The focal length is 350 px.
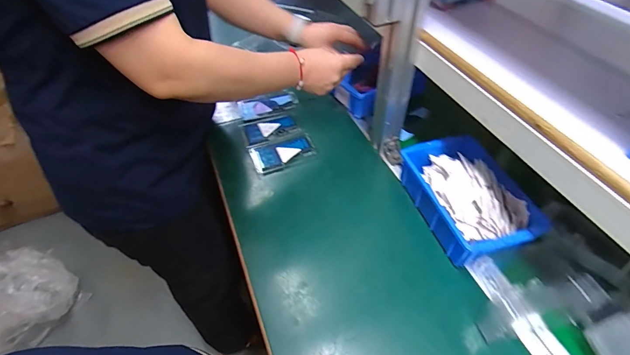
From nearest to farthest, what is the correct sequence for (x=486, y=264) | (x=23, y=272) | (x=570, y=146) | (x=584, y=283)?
(x=570, y=146) < (x=584, y=283) < (x=486, y=264) < (x=23, y=272)

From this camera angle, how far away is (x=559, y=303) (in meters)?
0.45

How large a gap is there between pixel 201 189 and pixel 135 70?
332mm

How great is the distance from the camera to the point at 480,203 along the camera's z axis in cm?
48.5

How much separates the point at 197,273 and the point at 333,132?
1.527ft

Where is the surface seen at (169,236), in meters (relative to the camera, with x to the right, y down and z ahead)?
(-0.296, 0.119, 0.697)

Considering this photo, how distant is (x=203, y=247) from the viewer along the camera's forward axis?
0.78 metres

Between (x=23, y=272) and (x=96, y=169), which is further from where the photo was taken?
(x=23, y=272)

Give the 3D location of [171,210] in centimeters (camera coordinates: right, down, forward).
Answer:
(-27.9, 6.4, 66.5)

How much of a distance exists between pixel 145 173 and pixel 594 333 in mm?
671

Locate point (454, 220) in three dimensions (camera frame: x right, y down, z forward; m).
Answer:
(0.196, 0.060, 0.493)

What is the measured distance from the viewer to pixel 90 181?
0.55m

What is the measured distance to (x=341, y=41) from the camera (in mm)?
718

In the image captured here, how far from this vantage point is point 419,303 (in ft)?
1.59

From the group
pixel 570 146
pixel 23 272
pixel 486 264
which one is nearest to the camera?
pixel 570 146

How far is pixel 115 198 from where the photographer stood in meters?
0.58

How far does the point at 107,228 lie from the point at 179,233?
0.14 meters

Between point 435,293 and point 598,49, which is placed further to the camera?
point 598,49

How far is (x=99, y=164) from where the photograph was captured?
53.5 cm

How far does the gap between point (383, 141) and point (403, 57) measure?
16.1 centimetres

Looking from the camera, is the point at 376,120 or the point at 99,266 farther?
the point at 99,266

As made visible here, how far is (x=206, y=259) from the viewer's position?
0.80 m

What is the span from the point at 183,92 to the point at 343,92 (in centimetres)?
37.5
